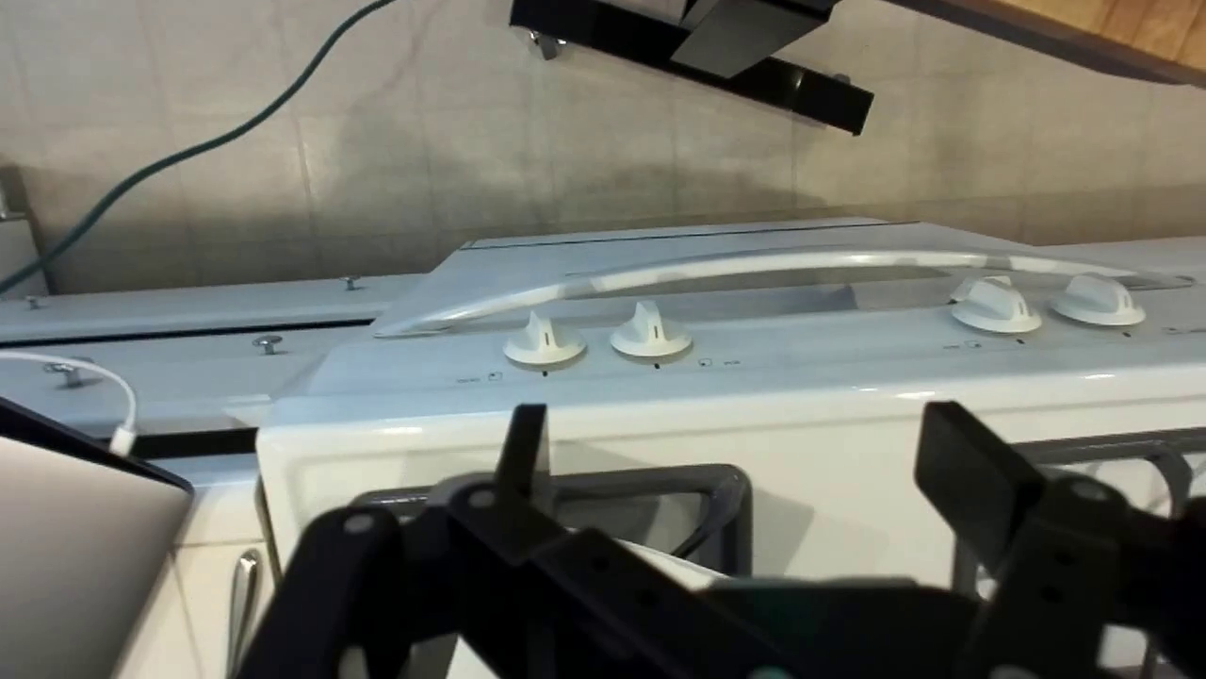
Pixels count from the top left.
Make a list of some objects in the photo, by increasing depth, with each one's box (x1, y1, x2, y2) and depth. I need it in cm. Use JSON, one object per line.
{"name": "white charging cable", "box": [0, 351, 138, 456], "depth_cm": 40.5}
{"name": "silver laptop", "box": [0, 399, 192, 679], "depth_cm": 41.3}
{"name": "metal utensil", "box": [226, 549, 260, 677], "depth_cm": 45.5}
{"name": "white cabinet", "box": [176, 541, 273, 679], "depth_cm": 45.9}
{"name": "white gas stove", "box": [257, 219, 1206, 586], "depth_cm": 48.4}
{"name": "white cabinet", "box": [0, 274, 423, 342], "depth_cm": 103.3}
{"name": "white cabinet", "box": [0, 187, 47, 300], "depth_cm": 125.4}

